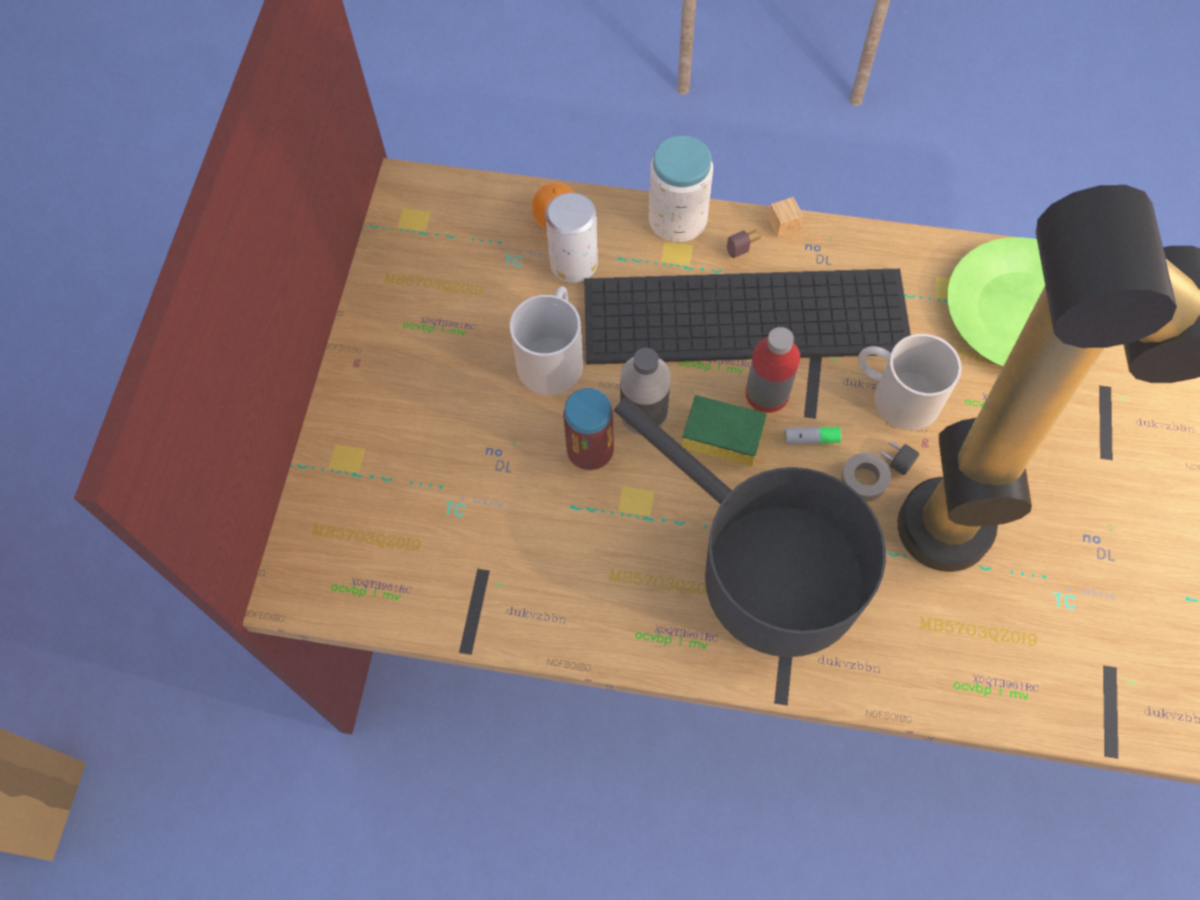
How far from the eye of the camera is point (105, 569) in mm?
2113

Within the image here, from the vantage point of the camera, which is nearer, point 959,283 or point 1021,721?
point 1021,721

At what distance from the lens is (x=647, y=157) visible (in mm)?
2483

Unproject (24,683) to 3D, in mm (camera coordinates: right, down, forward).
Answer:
(-1011, 410, 2027)

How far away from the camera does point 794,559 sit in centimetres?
141.9

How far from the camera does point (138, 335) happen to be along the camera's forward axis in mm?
1081

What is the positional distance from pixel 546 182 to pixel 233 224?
57.0 centimetres

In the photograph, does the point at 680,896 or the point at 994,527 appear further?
the point at 680,896

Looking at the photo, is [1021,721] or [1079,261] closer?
[1079,261]

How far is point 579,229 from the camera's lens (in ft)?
4.877

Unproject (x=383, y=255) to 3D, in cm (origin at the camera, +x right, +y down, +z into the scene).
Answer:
(-30.4, -27.3, 162.0)

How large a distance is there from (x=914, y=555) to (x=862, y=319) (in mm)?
333

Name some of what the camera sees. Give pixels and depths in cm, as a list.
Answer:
- can (572, 237): 149.3 cm

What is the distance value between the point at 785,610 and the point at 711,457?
8.67 inches

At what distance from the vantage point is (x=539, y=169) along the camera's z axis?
247.4 centimetres

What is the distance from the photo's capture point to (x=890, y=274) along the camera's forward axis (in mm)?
1573

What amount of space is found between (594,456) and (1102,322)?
679 mm

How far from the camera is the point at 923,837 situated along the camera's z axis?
1.896 metres
